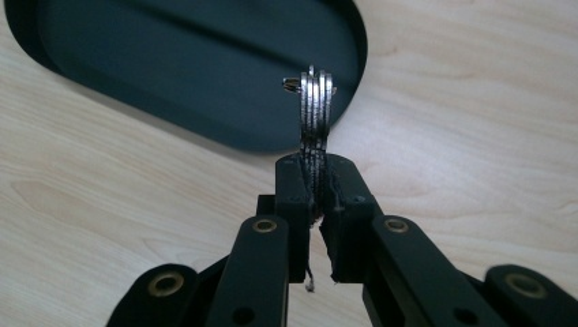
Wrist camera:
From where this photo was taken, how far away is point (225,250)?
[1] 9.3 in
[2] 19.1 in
1
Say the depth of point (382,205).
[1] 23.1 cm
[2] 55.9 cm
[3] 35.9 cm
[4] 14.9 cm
1
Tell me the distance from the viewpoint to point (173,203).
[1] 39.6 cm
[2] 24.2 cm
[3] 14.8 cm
2
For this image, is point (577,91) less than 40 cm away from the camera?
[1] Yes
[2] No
1
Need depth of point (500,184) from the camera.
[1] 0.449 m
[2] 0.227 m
2
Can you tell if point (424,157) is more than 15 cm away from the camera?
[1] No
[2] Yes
2
